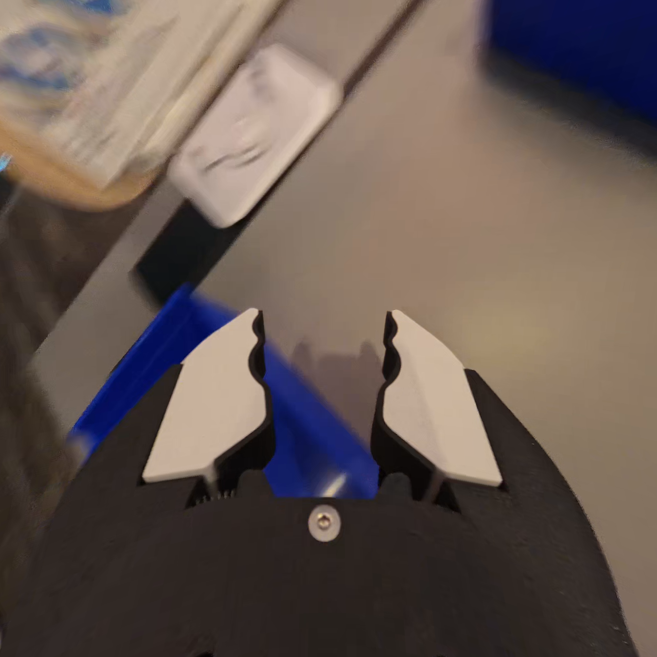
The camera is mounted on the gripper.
Question: How far into the scene is point <209, 148>, counting from the camera?
Answer: 395 mm

Question: How far away does point <322, 485> sit from the point where this was shot?
Answer: 306 mm

Question: I'd like the distance from the camera to point <106, 17>.
Answer: 194 mm

Question: What's the spatial distance between point <261, 419> and point <106, 17>?
Answer: 303 mm

Question: From the camera, how far is point <29, 308>?
Answer: 1766 mm

Question: Out of point <491, 479> and point <483, 56>, which one is the farther away?
Answer: point <483, 56>

